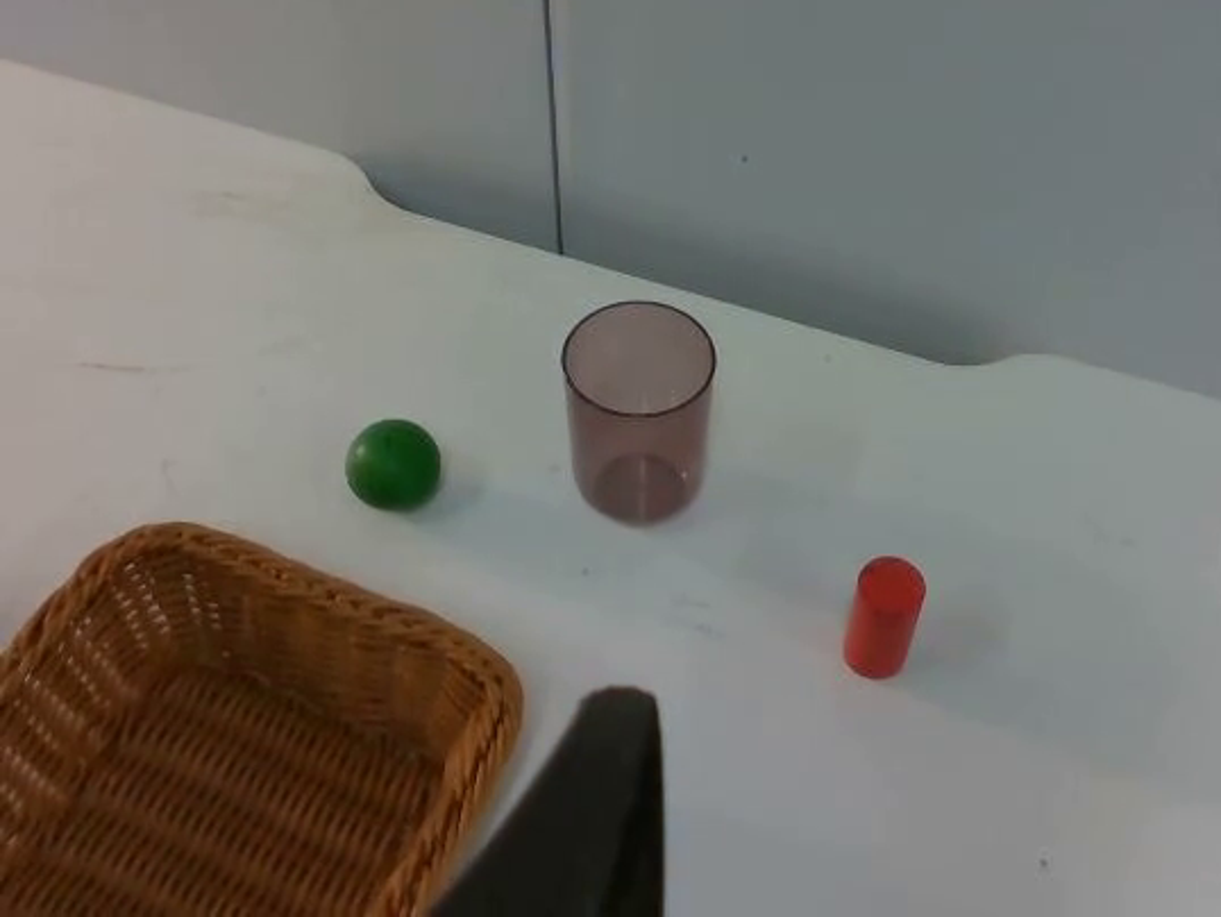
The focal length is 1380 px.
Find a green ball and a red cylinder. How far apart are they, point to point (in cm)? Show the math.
Green ball: at (396, 464), depth ≈ 65.4 cm
Red cylinder: at (890, 582), depth ≈ 59.7 cm
Gap in the image plane ≈ 23.2 cm
Depth gap = 65.4 - 59.7 = 5.7 cm
Total distance = √(gap in the image plane² + depth gap²) = √(23.2² + 5.7²) = 23.9 cm
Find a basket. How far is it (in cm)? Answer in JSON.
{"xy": [239, 734], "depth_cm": 59.1}
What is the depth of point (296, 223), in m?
0.81
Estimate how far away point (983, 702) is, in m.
0.63
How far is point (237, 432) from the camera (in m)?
0.70
